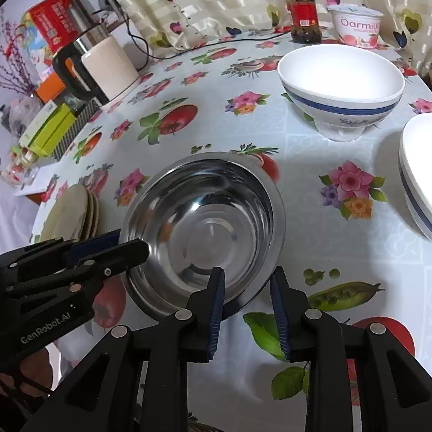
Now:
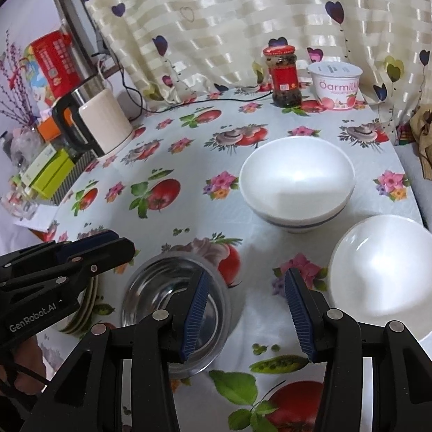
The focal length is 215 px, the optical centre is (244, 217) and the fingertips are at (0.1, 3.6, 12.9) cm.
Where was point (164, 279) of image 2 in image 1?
[184, 192]
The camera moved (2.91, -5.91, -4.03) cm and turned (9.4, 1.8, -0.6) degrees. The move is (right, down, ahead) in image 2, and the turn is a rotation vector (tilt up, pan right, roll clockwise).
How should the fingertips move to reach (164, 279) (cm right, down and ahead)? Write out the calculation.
Match in image 1: (184, 192)
Lens distortion: too large to triangulate
Depth by eye ~ 21.5 cm
Right of the camera ~ -8.8 cm
Down from the camera ~ 6.7 cm
Offset = (right, down, depth) - fingertips = (-8.8, 6.7, 21.5) - (0.1, 3.6, 12.9) = (-8.9, 3.1, 8.6) cm
Would the fingertips close on that exact spot? no
